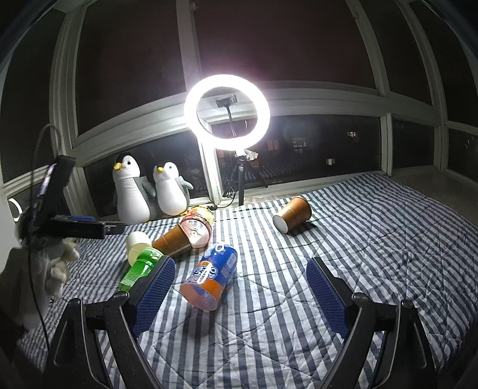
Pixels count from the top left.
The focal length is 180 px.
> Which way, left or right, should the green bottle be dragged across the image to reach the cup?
right
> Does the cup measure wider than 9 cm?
no
